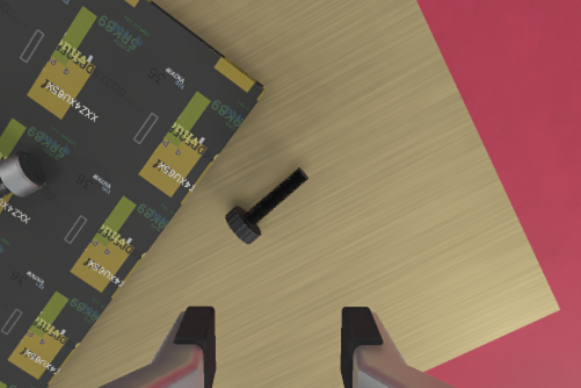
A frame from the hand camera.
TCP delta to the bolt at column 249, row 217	Left by 1.4 centimetres; up by 0.1 centimetres; forward by 12.4 centimetres
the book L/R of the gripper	Left
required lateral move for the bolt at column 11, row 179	Left
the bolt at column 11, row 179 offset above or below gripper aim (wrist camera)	Up by 2.5 centimetres
